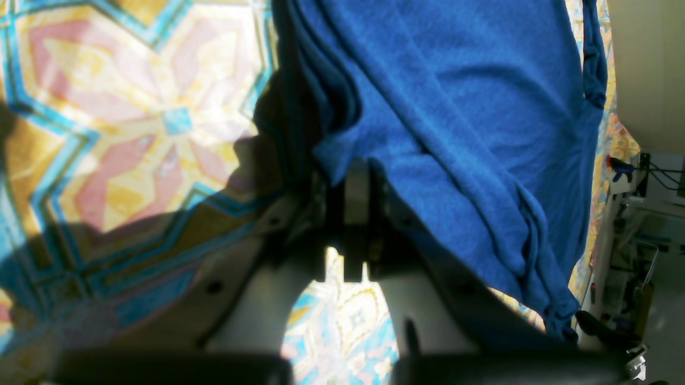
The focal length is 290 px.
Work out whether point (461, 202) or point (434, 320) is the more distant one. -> Point (461, 202)
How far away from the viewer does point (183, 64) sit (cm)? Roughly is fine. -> ~9 centimeters
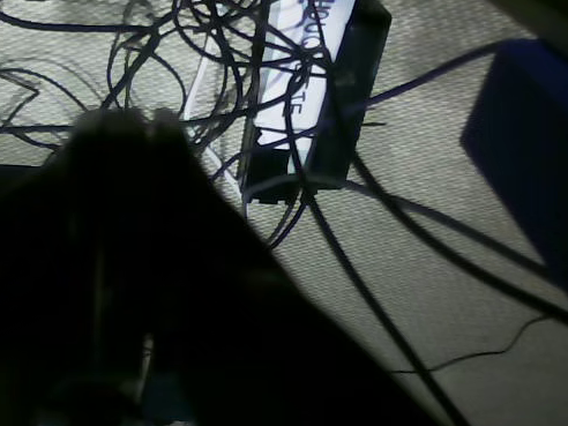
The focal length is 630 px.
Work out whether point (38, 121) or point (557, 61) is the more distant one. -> Point (38, 121)
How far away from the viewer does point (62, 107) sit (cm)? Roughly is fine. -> ~70 centimeters
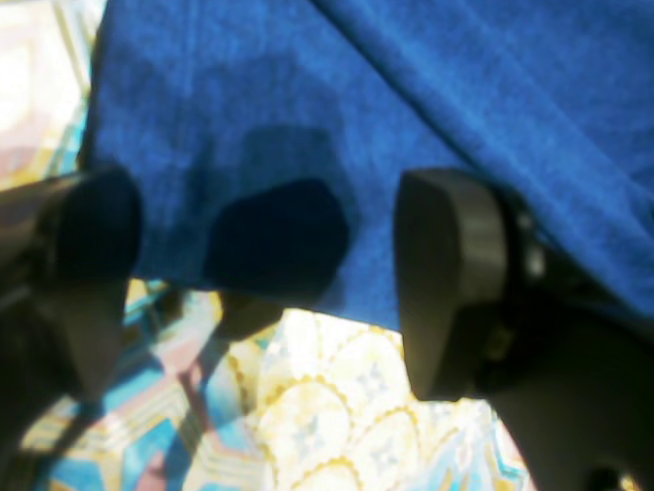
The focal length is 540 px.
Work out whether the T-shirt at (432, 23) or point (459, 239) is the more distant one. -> The T-shirt at (432, 23)
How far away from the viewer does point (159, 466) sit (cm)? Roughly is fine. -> ~12 centimeters
